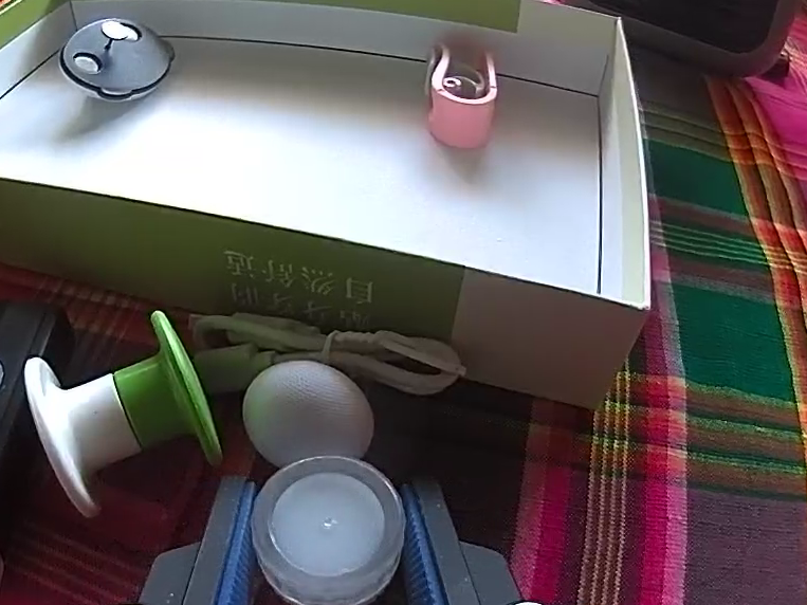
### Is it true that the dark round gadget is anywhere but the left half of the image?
no

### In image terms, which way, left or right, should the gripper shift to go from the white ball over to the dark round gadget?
left

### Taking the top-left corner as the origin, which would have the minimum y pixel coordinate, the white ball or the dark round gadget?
the dark round gadget

